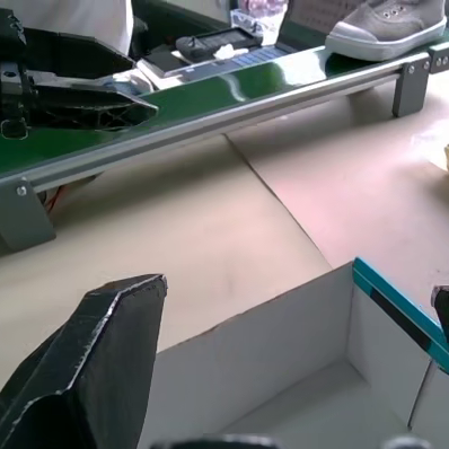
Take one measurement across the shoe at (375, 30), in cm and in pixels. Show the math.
Physical span ≈ 13.1 cm
Endpoints: (333, 30), (443, 30)
Apparent span = 443 - 333 = 110 px
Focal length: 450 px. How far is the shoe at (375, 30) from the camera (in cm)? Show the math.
Depth = focal length * physical span / apparent span = 450 * 13.1 / 110 = 53.6 cm
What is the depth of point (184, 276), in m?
0.378
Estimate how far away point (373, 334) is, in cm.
26.3
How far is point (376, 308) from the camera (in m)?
0.250
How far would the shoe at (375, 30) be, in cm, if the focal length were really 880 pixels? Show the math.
Depth = focal length * physical span / apparent span = 880 * 13.1 / 110 = 104.8 cm
